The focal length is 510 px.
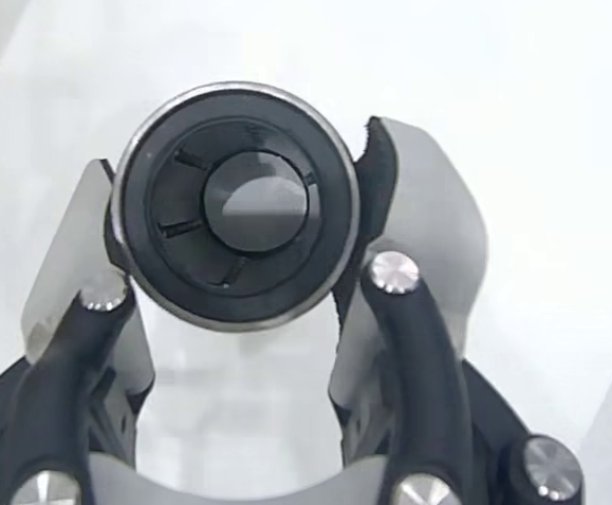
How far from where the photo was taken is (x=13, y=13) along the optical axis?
0.526 ft

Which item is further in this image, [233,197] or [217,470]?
[217,470]

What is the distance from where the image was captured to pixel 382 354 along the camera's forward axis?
85 mm

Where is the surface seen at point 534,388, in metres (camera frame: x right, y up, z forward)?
(0.073, -0.044, 0.178)

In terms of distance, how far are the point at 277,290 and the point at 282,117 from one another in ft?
0.109

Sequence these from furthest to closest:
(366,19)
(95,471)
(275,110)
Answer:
(366,19) > (275,110) > (95,471)

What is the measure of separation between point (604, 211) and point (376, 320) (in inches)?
4.89

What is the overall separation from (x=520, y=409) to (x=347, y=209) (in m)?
0.115

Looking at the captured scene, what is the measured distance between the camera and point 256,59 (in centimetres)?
16.4

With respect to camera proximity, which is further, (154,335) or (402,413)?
(154,335)

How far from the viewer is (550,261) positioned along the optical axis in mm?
173

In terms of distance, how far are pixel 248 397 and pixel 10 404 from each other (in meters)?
0.102

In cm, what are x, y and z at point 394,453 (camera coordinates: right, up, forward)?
(1.1, -2.6, 7.2)

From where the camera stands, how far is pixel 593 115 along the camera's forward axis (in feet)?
0.551

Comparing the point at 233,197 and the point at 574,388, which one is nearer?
the point at 233,197

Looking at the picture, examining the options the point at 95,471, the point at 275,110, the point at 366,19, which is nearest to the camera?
the point at 95,471

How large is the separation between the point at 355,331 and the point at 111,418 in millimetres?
42

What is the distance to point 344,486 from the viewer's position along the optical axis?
6.9 cm

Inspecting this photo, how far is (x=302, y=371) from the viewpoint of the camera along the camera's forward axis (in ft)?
0.578

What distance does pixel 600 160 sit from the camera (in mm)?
170

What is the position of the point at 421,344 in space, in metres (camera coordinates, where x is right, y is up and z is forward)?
(0.017, -0.014, 0.081)

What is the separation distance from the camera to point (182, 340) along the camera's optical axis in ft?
0.573

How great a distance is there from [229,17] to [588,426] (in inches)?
7.12
